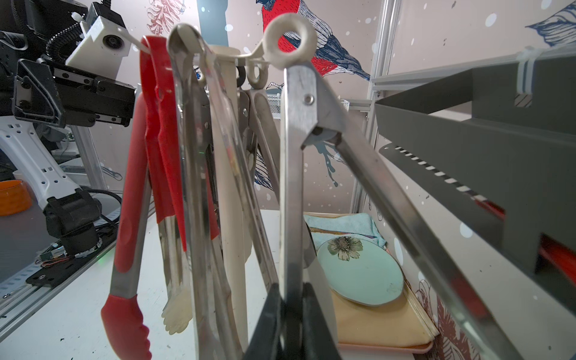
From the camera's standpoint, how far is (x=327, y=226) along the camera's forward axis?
63.8 cm

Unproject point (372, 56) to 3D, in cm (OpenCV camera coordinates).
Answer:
(25.0, -34.1, 60.8)

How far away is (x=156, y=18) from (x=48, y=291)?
72.0 cm

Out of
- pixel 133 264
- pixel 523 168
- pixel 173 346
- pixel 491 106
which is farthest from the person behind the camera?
pixel 173 346

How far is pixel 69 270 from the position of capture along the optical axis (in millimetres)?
462

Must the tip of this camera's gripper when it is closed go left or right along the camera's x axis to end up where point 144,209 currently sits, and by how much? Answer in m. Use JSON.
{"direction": "left", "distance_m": 0.101}

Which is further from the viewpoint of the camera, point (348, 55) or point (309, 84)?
point (348, 55)

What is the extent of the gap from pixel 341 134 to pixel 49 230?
2.190 ft

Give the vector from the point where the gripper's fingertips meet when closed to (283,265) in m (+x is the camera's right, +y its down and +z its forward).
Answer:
(-0.003, -0.018, -0.014)

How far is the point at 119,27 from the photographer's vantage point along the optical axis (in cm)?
25.9

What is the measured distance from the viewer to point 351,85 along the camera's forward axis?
25.19 inches

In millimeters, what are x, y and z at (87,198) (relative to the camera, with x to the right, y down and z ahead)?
(-489, 47, 488)

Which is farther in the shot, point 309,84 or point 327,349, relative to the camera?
point 309,84

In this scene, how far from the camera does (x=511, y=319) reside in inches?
9.96

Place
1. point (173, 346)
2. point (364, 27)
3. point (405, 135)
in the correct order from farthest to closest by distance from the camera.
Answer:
point (364, 27)
point (173, 346)
point (405, 135)

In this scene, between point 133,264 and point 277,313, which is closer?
point 277,313

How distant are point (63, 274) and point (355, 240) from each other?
70.4 cm

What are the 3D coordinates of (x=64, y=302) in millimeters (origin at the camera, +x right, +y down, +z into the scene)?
(-452, 233, 405)

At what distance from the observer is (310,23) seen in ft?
0.299

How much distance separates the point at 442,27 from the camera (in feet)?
1.259

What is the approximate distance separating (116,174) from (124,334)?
0.897m

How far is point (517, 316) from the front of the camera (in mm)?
247

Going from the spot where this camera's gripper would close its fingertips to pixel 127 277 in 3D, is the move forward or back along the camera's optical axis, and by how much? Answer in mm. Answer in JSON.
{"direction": "forward", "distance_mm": 46}

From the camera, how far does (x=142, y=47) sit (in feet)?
0.344

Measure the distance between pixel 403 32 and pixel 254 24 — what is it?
0.419 m

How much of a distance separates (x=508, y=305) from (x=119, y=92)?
601 mm

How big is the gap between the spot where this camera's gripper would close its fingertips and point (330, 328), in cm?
4.6
